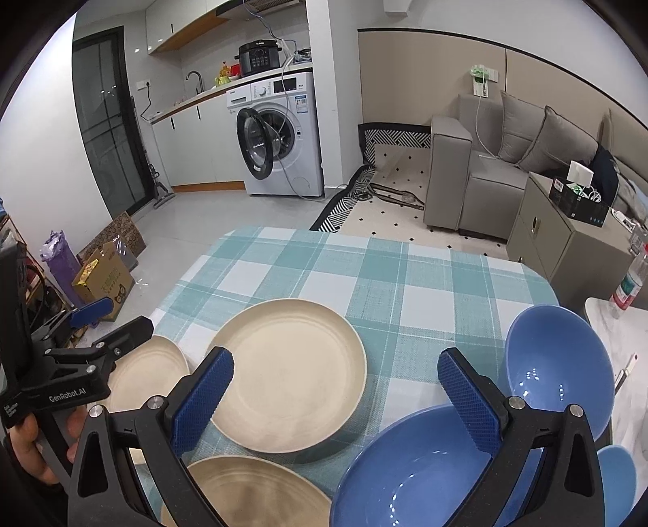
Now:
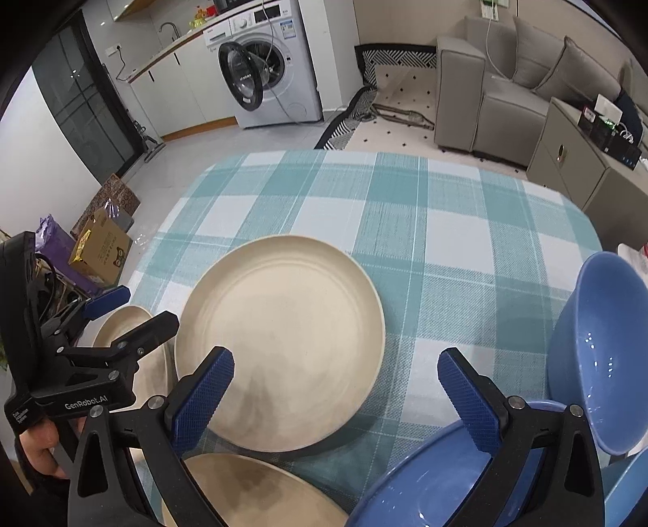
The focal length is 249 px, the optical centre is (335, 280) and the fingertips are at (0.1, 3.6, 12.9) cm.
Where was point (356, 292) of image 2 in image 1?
[346, 343]
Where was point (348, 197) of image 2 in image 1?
[344, 274]
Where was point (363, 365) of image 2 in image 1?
[348, 395]
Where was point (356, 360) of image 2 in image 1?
[344, 391]
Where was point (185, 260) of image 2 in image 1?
[207, 308]
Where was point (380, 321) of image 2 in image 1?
[363, 364]
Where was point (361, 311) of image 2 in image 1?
[349, 357]
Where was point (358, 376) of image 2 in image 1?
[343, 402]
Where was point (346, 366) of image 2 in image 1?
[336, 396]
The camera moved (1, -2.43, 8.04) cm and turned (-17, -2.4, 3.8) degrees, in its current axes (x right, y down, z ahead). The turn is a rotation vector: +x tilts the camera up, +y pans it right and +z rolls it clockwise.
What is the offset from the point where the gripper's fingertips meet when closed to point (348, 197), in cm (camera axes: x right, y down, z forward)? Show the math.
In image 1: (344, 274)
Lens distortion: small
Without the rotation = (344, 274) rotated by (17, 2.4, -3.8) degrees = (352, 196)
Disparity in x = 352 - 348 = 4 px, too small to triangulate
Depth: about 29.2 cm
Right of the camera: about 1.6 cm
Down from the camera: about -10.2 cm
Offset = (right, down, depth) - fingertips = (1.6, -10.2, 29.2) - (0.1, 3.6, 12.9) = (1.5, -13.8, 16.3) cm
Would the fingertips close on that exact spot? no
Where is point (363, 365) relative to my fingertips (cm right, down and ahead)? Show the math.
In image 1: (348, 395)
Lens distortion: too large to triangulate
Depth: about 18.4 cm
Right of the camera: about 2.2 cm
Down from the camera: about 6.6 cm
Offset = (right, down, depth) - fingertips = (2.2, 6.6, 18.4) - (0.1, 3.6, 12.9) = (2.1, 3.0, 5.5) cm
Would the fingertips close on that exact spot? no
